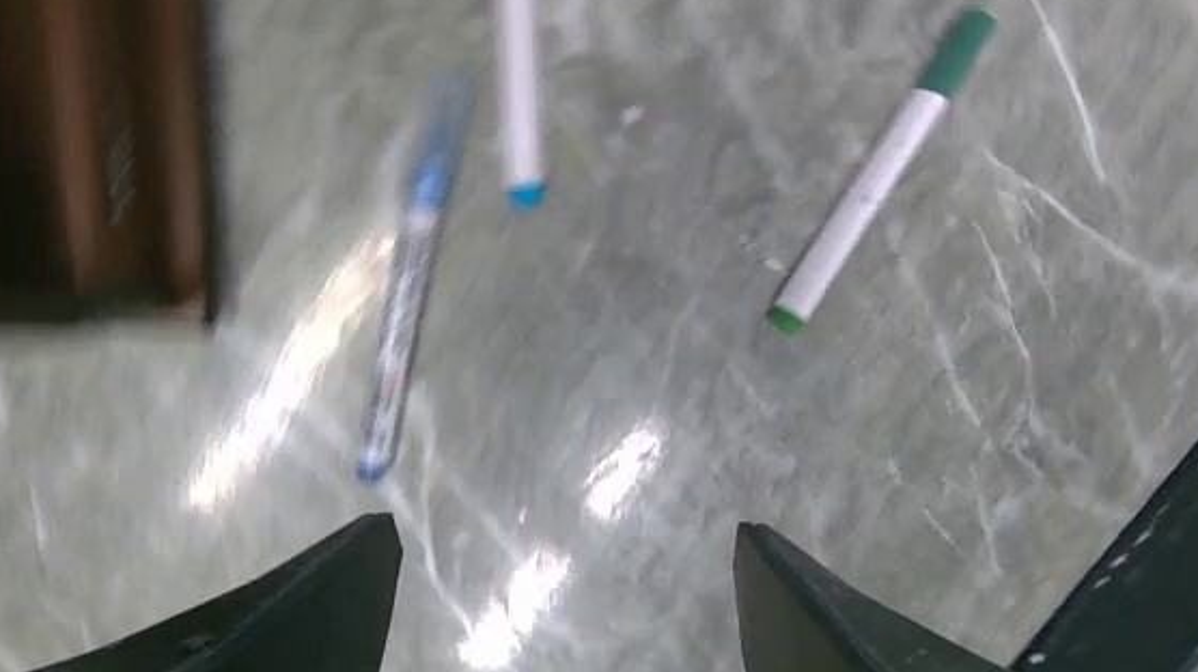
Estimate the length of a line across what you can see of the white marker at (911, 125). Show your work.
True span ≈ 12.3 cm
Opposite edges: (781, 328), (984, 12)
Span in the image = √((984 − 781)² + (328 − 12)²) = 376 px
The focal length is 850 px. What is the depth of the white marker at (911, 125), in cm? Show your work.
Distance from the camera = focal length × true span / span in the image = 850 × 12.3 / 376 = 27.8 cm
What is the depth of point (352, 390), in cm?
28.9
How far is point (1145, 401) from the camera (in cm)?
32.6
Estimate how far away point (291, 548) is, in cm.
29.8
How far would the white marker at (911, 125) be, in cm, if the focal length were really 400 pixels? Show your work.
Distance from the camera = focal length × true span / span in the image = 400 × 12.3 / 376 = 13.1 cm
